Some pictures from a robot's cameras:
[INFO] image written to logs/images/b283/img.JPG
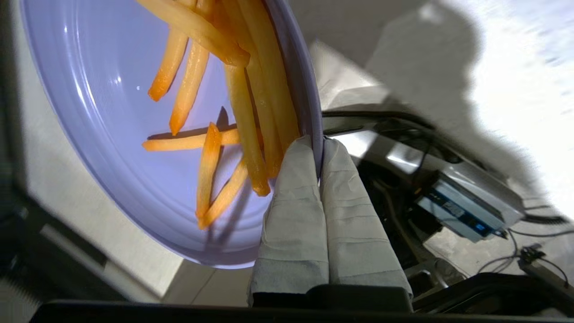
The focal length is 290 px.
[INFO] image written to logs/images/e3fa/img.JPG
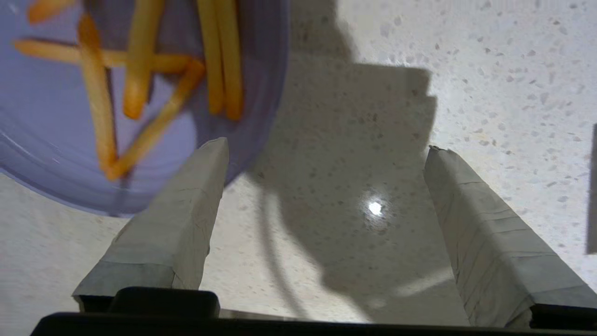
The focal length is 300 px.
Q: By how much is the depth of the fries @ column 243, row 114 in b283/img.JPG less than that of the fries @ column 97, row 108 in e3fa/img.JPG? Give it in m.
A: 0.03 m
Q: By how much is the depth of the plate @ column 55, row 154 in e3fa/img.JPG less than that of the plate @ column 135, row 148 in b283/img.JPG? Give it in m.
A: 0.03 m
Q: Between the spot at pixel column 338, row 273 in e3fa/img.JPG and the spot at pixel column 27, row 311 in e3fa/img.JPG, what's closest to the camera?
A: The spot at pixel column 338, row 273 in e3fa/img.JPG
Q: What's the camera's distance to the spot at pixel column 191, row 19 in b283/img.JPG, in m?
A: 0.13 m
